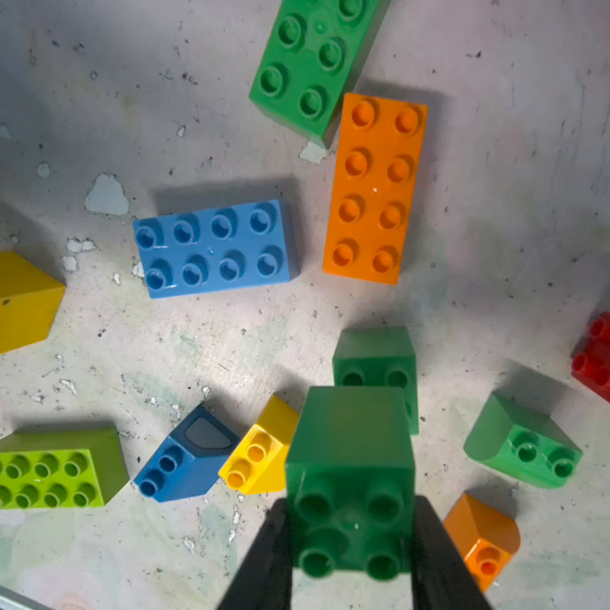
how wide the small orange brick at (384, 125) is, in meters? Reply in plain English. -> Probably around 0.031 m.
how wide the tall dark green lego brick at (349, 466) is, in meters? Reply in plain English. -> Probably around 0.030 m.
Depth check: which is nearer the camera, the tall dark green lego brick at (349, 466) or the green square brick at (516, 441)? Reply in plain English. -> The tall dark green lego brick is nearer.
